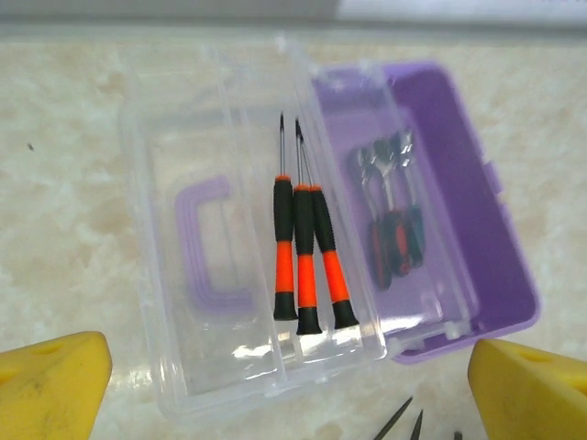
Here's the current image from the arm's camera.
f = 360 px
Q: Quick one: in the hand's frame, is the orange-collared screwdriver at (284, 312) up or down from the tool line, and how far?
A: Move 7.1 centimeters down.
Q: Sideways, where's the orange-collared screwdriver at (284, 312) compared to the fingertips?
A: Roughly 0.3 centimeters left.
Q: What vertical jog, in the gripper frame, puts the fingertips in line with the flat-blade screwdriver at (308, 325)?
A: It's 7.9 centimeters down in the gripper's frame.
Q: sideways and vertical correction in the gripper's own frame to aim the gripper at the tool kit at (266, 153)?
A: It's 2.5 centimeters left and 2.9 centimeters down.
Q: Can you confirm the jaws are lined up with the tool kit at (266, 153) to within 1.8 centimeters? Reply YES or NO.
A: NO.
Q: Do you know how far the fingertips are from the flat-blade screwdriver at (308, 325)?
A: Something like 12.7 centimeters.
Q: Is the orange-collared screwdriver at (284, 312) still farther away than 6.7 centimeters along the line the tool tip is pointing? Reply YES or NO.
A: YES.
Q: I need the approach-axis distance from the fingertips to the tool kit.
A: Close to 30.2 centimeters.
